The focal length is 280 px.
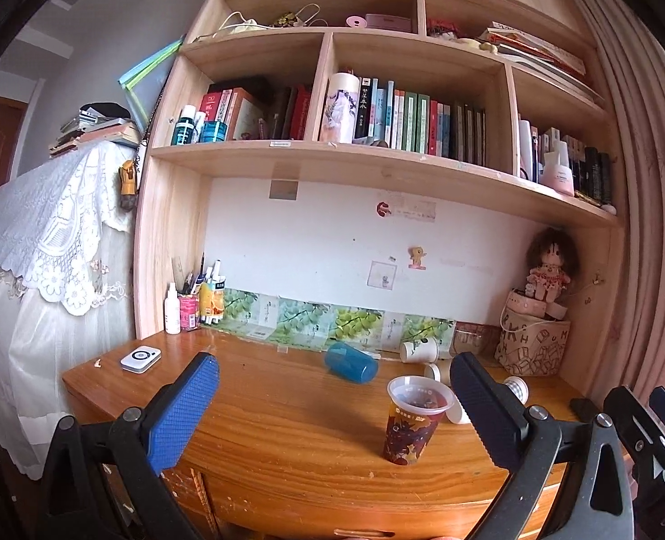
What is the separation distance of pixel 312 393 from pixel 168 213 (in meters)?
0.544

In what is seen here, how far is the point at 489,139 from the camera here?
508mm

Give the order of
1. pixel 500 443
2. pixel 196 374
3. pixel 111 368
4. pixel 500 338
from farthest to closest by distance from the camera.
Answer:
pixel 500 338 > pixel 111 368 > pixel 196 374 > pixel 500 443

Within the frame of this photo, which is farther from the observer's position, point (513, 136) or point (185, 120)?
point (185, 120)

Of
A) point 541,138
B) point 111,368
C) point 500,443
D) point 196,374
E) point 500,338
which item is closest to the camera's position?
point 500,443

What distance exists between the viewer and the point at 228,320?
799 mm

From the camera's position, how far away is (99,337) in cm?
48.2

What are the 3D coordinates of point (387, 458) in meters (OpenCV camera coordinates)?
(0.076, 0.260, 0.313)

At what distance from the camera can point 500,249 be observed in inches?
27.48

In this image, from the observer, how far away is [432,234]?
72.0 cm

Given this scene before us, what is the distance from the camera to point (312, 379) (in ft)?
1.745

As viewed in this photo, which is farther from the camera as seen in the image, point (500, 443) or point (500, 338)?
point (500, 338)

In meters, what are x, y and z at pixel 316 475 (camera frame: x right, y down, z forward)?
(-0.020, 0.255, 0.273)

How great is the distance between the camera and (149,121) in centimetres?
48.7

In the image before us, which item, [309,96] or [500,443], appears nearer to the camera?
[500,443]

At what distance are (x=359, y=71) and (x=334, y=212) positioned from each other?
1.288ft

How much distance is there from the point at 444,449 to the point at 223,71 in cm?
97.1

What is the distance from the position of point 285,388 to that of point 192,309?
0.361 m

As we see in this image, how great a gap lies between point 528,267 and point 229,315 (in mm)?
937

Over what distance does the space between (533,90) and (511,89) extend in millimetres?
129

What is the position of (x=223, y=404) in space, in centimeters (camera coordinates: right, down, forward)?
(-18.0, 22.1, 39.1)

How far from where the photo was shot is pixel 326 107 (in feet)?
1.528

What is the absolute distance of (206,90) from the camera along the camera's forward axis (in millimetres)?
608
